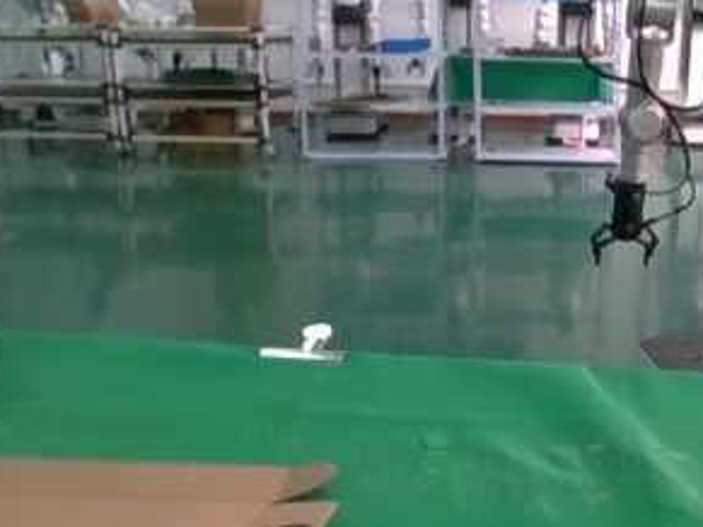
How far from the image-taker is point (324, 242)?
13.521 feet

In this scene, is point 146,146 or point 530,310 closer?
point 530,310

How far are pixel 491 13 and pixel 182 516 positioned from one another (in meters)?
5.251

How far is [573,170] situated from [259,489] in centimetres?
512.1

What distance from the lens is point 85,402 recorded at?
2.534ft

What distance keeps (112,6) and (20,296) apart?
3069 mm

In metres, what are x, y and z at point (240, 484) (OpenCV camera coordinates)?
(-0.071, 0.144, 0.626)

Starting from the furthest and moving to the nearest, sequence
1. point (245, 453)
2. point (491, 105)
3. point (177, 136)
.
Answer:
point (177, 136) → point (491, 105) → point (245, 453)

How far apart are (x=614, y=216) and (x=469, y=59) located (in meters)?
3.457

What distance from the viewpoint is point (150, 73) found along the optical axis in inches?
244.60

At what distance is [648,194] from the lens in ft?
6.793

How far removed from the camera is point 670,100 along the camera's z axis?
6.367 feet

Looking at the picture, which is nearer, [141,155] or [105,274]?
[105,274]

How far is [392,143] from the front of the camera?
19.192 feet

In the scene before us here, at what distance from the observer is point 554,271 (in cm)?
360.1

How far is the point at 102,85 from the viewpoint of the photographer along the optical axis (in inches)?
239.23

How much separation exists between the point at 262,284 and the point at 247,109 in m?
2.705

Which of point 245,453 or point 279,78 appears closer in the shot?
point 245,453

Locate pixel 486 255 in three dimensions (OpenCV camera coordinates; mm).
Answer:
(556, -35, 3860)

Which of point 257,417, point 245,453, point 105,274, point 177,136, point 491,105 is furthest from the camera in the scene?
point 177,136

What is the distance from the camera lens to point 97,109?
20.993ft

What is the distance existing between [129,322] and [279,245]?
3.327 feet

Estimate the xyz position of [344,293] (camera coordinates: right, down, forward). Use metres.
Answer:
(-0.018, 0.111, 3.450)
